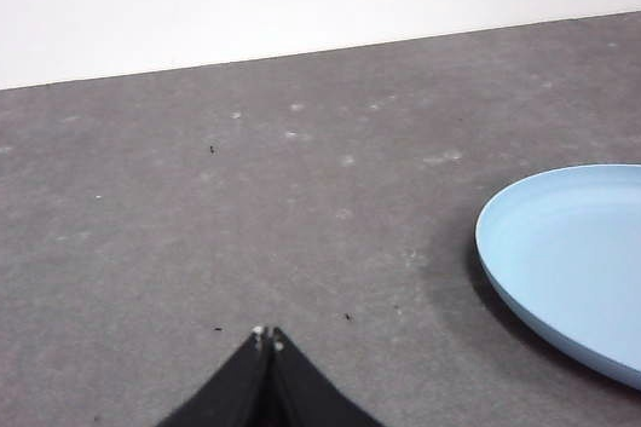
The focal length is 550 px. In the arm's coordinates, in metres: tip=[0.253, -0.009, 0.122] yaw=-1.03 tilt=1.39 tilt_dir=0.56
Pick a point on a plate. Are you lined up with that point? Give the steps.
Plate: pixel (567, 266)
Spot straight below the gripper: below the image
Gap right in the image ≈ 0.165 m
Gap up in the image ≈ 0.167 m
Image right, in the arm's axes = (cos(yaw), sin(yaw)) = (cos(-1.03), sin(-1.03)) = (0.515, -0.857)
Image up, in the arm's axes = (-sin(yaw), cos(yaw)) = (0.857, 0.515)
Move = gap right · image right + gap up · image up = 0.165 · (0.515, -0.857) + 0.167 · (0.857, 0.515) = (0.228, -0.055) m
Target = tip + move = (0.253, -0.009) + (0.228, -0.055) = (0.481, -0.064) m
Distance to move = √(0.228² + (-0.055)²) = 0.235 m
Lined up (within 0.02 m)? 0.235 ≥ 0.02, so no
